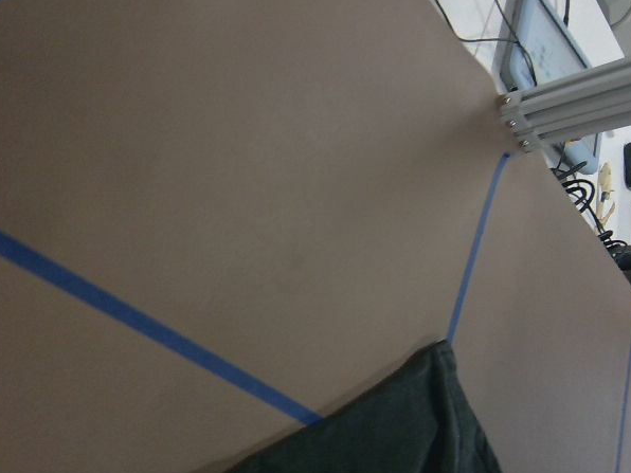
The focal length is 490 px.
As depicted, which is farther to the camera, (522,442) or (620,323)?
(620,323)

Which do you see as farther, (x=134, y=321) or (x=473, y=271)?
(x=473, y=271)

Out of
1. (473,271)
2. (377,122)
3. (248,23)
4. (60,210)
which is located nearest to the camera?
(60,210)

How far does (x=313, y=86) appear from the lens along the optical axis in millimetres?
304

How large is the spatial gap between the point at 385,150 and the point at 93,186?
0.189 meters

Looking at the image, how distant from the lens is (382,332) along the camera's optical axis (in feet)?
1.017

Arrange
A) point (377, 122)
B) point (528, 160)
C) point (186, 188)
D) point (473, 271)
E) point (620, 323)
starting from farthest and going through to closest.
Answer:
point (620, 323) → point (528, 160) → point (473, 271) → point (377, 122) → point (186, 188)

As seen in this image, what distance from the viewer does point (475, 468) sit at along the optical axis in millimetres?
331

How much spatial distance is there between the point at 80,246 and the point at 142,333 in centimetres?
4.7

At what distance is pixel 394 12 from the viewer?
0.357 metres

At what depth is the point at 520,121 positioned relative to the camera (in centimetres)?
43.7

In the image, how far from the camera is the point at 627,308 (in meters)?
0.519

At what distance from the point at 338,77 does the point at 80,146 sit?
165 mm

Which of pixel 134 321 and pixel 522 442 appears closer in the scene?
pixel 134 321

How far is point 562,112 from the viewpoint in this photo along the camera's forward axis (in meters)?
0.426

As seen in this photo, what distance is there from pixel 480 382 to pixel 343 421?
0.430 ft

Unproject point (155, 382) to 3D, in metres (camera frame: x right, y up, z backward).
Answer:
(-0.073, -0.067, -0.226)

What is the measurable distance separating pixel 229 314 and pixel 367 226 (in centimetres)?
11.1

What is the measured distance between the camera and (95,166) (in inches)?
8.76

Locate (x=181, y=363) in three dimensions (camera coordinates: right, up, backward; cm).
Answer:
(-6.3, -6.0, -23.4)

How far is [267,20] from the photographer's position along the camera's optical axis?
290 millimetres

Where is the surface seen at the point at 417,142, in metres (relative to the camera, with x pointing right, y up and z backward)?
(0.074, 0.068, -0.355)

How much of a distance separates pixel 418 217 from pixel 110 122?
0.207 metres
